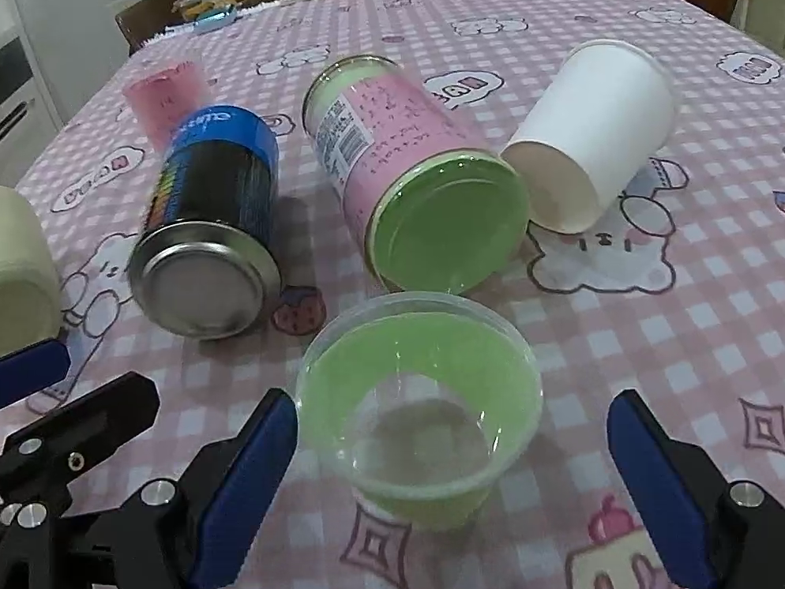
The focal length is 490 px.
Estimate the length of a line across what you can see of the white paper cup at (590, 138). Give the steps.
True span: about 5.7 cm
Edge pixels: (537, 100), (638, 172)
Span in the image = sqrt((638 - 537)^2 + (172 - 100)^2) = 124 px
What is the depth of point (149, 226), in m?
0.16
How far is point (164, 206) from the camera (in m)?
0.17
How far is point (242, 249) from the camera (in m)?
0.17
